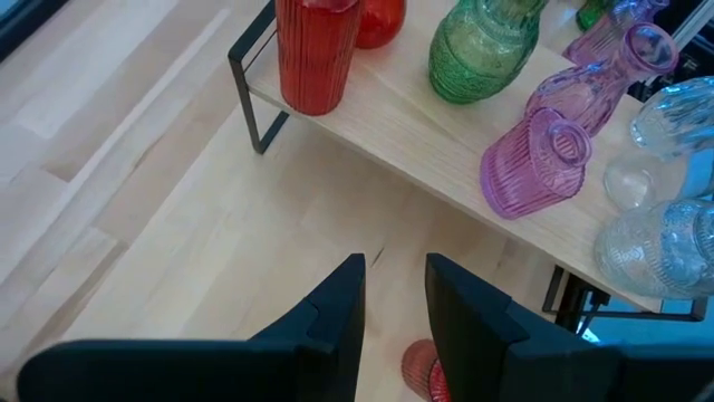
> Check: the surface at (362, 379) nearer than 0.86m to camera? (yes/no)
yes
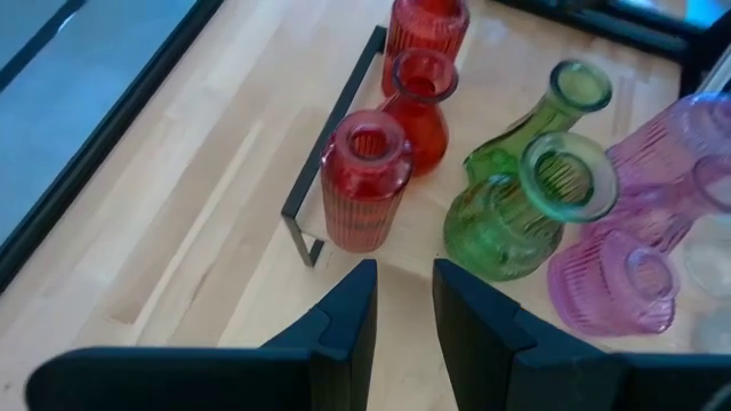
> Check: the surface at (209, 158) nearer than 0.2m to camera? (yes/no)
no
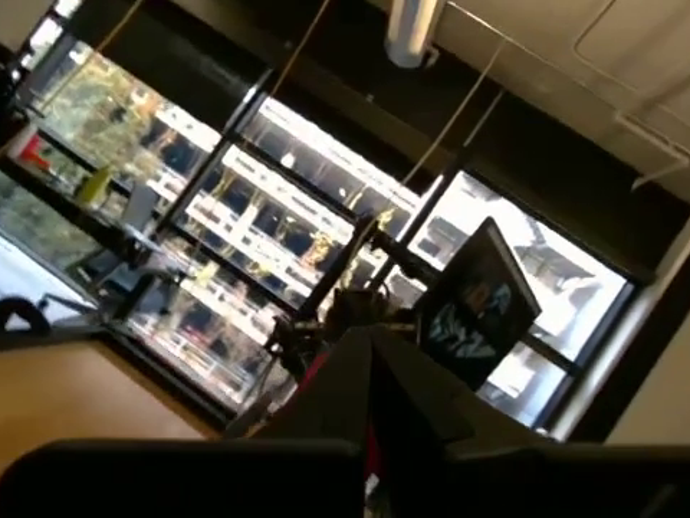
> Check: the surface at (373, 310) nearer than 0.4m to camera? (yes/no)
no
